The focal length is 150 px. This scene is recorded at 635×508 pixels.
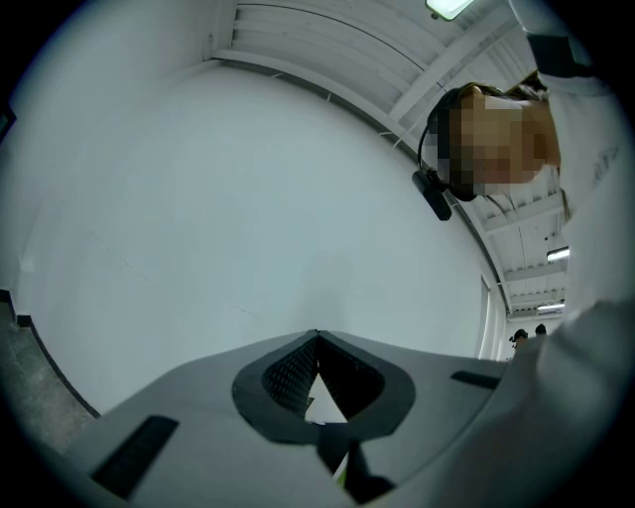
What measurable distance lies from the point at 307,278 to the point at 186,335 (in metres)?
0.486

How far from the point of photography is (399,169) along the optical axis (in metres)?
1.048

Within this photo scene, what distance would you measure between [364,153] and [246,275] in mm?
1078

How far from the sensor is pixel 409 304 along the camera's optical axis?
75.1cm

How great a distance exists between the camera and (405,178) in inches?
41.22

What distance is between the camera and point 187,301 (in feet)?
1.316

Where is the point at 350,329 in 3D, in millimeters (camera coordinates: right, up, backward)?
(144, -314, -589)

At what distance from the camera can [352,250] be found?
68.1 centimetres

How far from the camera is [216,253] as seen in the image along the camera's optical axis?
0.472 metres

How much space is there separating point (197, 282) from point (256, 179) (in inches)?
18.72

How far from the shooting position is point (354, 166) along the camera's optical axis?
2.743 ft

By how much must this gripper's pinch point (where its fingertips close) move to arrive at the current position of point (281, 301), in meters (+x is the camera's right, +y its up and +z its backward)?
(-0.136, -0.110, -0.410)

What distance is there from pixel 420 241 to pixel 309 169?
854 mm

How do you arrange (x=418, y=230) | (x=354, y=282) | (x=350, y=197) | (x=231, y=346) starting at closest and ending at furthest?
(x=231, y=346), (x=354, y=282), (x=350, y=197), (x=418, y=230)

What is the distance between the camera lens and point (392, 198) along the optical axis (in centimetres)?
89.7

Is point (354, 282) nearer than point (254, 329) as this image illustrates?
No

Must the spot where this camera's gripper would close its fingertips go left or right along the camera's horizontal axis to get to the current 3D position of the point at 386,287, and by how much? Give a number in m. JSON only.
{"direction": "right", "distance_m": 0.344}

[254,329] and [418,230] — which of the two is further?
[418,230]

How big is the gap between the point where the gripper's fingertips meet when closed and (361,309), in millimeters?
584

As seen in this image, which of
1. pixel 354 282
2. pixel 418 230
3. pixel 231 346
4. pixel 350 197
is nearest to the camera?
pixel 231 346

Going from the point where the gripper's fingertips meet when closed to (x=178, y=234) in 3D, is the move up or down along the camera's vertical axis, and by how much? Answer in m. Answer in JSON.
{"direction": "up", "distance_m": 0.132}

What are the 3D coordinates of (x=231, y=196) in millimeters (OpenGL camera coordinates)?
(-341, 238, -532)

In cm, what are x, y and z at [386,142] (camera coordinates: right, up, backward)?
(63.6, 104.2, -110.3)

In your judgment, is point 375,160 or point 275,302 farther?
point 375,160

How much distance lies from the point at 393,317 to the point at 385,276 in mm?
216

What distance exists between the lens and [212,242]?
1.556ft

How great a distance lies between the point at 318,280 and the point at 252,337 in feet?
1.062
